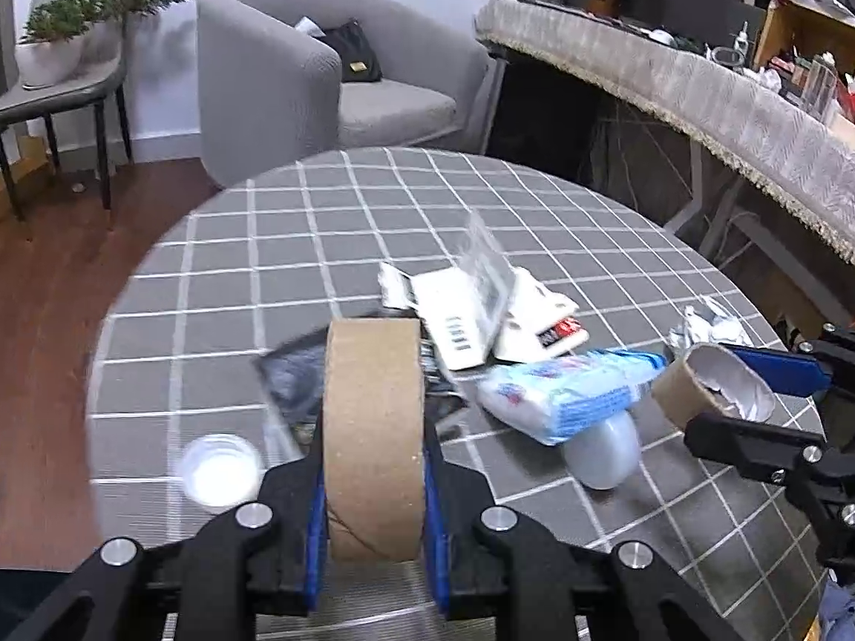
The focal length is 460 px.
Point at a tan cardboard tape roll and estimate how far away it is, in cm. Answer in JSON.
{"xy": [371, 363], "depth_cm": 9.5}
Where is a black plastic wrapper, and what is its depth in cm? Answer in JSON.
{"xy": [293, 370], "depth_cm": 17.1}
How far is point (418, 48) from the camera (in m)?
1.189
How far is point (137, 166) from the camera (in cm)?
146.5
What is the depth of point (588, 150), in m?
1.610
